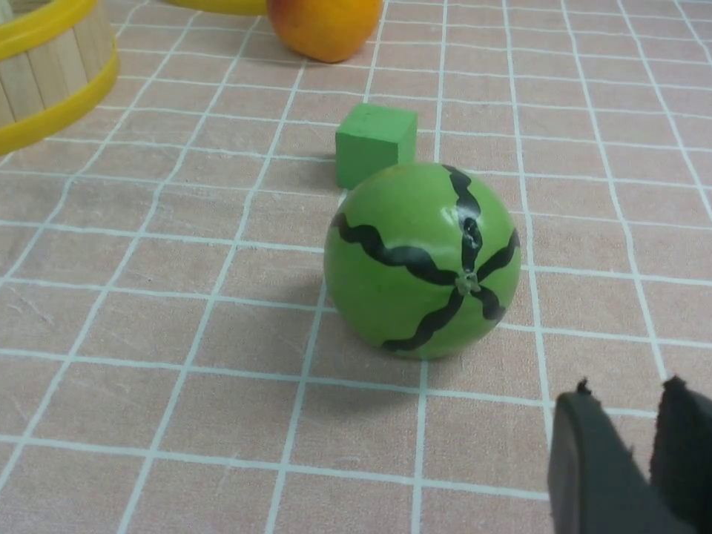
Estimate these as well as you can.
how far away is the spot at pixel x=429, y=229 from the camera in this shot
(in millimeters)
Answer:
233 mm
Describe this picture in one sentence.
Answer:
A toy watermelon sits in front of a small green block on a pinkish surface with a pale grid, with a yellow-rimmed container and an orange-yellow fruit partly visible at the top and dark gripper fingers at the lower right.
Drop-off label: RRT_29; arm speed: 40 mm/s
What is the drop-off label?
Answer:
RRT_29
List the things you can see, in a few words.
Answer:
Toy watermelon, green block, orange-yellow fruit, yellow-rimmed container, gripper fingers
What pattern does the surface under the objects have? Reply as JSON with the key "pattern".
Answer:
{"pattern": "grid of pale lines"}
